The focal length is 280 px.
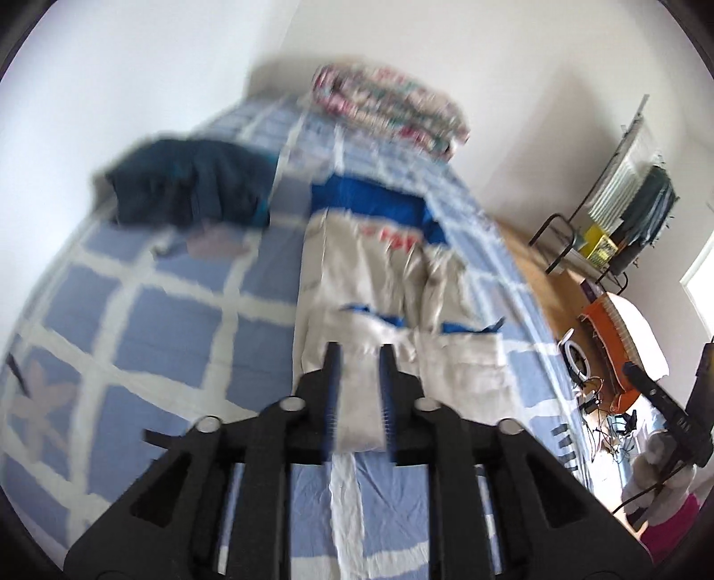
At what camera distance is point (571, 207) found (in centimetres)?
195.0

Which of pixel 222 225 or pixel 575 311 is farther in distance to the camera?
pixel 575 311

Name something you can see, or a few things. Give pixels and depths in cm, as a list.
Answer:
- bed (147, 321): 25.7 cm
- floral pillow (393, 104): 100.7 cm
- dark blue garment (192, 183): 34.7 cm
- beige jacket (379, 285): 39.8 cm

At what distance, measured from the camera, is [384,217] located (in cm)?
57.8

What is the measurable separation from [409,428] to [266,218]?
0.425 metres

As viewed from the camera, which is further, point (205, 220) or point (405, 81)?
point (405, 81)

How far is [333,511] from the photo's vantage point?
20.1 cm

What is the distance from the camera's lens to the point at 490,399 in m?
0.312

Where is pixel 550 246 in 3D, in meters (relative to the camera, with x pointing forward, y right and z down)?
(2.036, 1.715, -0.316)

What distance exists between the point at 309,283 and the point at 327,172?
424 millimetres

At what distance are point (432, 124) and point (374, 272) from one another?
1.009 meters

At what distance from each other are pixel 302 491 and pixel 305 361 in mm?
141

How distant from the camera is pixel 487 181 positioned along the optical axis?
184.1cm

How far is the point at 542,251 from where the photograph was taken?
2047 millimetres

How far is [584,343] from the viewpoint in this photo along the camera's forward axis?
1307 mm

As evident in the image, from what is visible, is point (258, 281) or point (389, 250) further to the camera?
point (389, 250)

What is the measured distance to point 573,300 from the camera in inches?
61.64

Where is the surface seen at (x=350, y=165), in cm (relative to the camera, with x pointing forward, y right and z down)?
(75.7, -2.8, -34.3)
